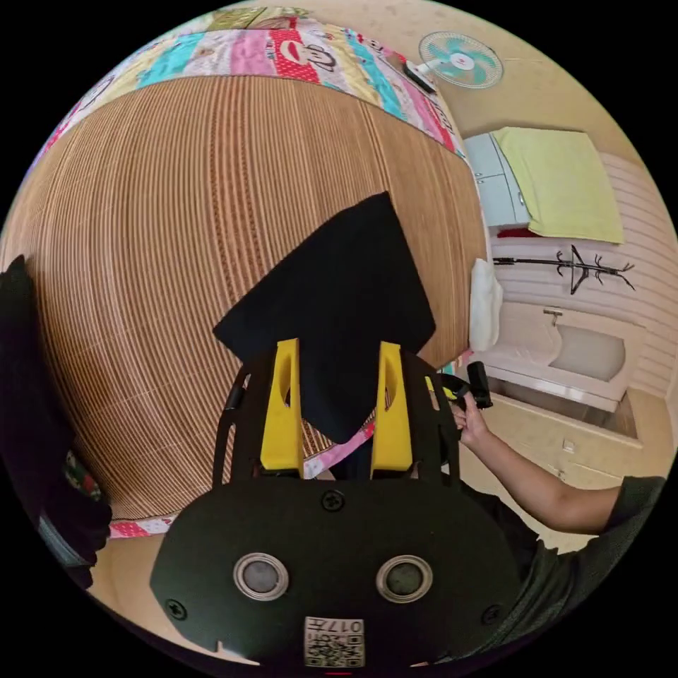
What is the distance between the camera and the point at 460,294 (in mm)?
572

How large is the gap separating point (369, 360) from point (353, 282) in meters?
0.14

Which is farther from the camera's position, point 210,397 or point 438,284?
point 438,284

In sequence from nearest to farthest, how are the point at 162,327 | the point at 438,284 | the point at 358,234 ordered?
the point at 162,327 → the point at 358,234 → the point at 438,284

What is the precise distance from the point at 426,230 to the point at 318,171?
0.29 m

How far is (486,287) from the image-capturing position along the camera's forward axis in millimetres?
584

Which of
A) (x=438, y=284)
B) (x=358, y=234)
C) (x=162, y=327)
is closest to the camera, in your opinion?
(x=162, y=327)

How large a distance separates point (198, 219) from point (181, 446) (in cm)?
31.1

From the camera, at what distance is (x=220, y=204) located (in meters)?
0.19

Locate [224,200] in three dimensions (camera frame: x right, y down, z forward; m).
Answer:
(-0.151, -0.187, 0.194)

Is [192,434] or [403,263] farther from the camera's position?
[403,263]

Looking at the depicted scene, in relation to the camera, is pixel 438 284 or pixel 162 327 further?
pixel 438 284

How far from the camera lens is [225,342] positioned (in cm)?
23.7

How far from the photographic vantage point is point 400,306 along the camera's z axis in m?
0.39

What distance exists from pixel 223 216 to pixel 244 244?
1.89 inches

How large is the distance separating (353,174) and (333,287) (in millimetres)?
219

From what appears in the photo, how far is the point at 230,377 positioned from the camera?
248 millimetres

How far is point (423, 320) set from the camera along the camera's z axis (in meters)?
0.45

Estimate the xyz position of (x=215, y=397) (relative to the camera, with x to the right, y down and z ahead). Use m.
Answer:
(-0.171, 0.070, 0.239)

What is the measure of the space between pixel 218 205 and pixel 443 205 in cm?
54.7

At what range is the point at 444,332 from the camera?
551 millimetres

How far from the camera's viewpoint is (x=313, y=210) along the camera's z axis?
262 mm

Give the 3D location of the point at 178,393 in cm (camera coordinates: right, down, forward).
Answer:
(-21.4, 6.2, 20.9)
